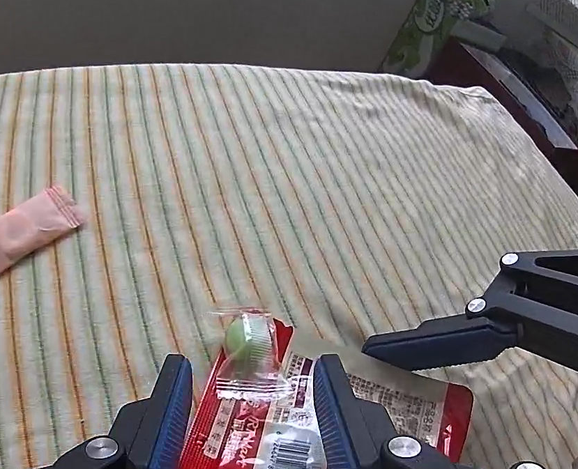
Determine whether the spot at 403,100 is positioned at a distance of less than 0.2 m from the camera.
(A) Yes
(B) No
B

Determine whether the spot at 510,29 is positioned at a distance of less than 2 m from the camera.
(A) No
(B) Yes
B

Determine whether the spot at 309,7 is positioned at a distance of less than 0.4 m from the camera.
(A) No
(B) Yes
A

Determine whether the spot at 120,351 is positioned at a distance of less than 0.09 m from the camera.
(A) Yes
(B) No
B

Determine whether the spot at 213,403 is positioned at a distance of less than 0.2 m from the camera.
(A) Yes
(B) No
A

